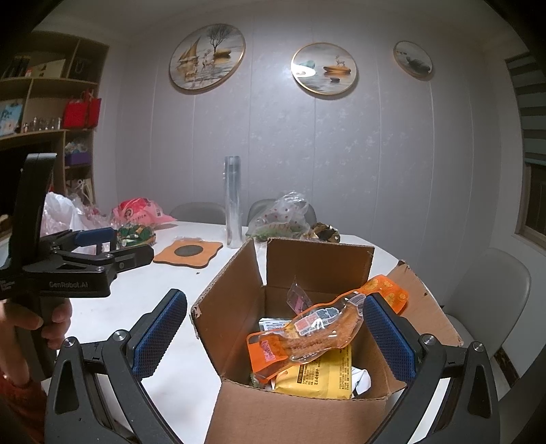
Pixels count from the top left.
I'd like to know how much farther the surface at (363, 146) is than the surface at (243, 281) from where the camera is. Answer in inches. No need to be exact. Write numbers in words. Thirty-four inches.
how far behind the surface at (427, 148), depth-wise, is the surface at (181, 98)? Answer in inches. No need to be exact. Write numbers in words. Seven inches.
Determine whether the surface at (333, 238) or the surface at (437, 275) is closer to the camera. The surface at (333, 238).
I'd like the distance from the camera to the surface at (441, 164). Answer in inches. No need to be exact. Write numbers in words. Thirty-eight inches.
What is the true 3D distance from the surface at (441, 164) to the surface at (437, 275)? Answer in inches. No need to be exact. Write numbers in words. Thirty-two inches.
